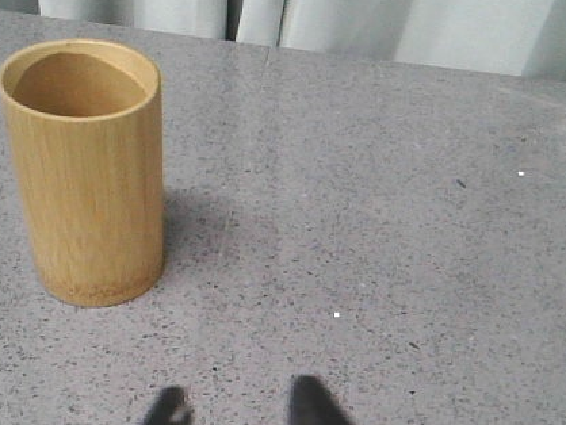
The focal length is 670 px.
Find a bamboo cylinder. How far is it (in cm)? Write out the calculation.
Location: (81, 99)
Edges: (77, 39), (84, 304)
Span in pixels = sqrt((84 - 77)^2 + (304 - 39)^2) = 265 px
True span ≈ 14.5 cm
Depth = focal length * true span / span in pixels = 670 * 14.5 / 265 = 36.7 cm
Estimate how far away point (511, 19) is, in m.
0.617
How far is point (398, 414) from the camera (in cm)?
35.0
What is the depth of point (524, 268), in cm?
44.1
